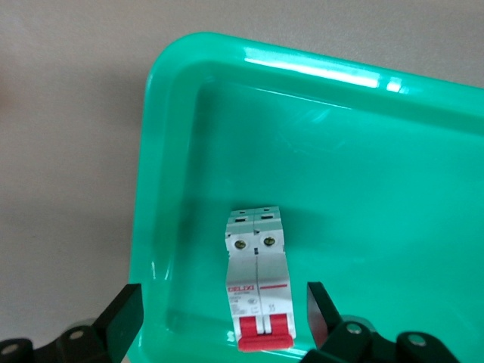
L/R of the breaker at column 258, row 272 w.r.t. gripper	right
